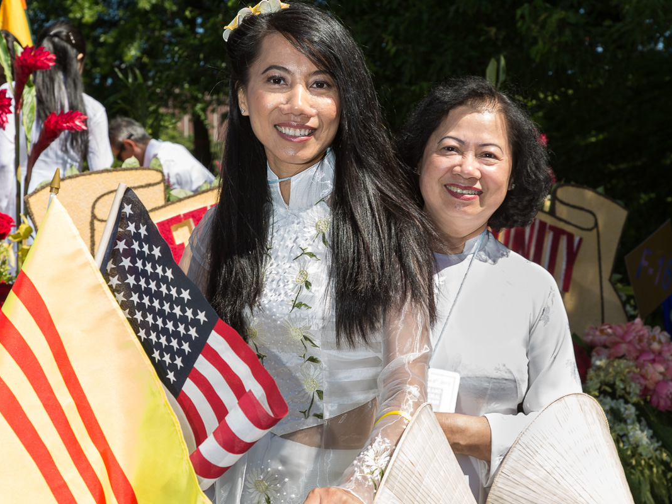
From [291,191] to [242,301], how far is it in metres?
0.32

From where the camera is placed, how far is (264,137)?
177cm

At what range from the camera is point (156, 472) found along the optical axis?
1.36m

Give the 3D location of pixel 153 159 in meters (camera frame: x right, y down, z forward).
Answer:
(-0.96, -0.49, 3.72)

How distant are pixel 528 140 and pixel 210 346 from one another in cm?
114

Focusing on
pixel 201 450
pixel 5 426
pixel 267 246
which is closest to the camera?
pixel 5 426

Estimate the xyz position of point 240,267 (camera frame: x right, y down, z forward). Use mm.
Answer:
(-242, 39, 1771)

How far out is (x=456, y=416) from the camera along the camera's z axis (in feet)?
6.05

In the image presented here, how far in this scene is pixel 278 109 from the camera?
172 centimetres

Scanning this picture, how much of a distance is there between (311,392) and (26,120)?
1.85m

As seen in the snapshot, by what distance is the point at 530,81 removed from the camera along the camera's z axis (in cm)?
619

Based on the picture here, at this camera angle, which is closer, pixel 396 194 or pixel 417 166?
pixel 396 194

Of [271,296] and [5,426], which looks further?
[271,296]

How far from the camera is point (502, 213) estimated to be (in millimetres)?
2157

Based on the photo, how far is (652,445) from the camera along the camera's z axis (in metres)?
3.18

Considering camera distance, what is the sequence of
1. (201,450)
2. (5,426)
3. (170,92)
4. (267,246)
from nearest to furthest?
1. (5,426)
2. (201,450)
3. (267,246)
4. (170,92)

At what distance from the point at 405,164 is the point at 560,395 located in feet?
2.57

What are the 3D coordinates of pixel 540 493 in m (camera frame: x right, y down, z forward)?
(0.46, 0.54, 1.57)

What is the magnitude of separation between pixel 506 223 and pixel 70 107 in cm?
270

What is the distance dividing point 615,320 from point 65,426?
10.8 feet

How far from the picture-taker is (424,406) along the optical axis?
1.40 metres

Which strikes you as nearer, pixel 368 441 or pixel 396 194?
pixel 368 441

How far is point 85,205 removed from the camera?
312cm
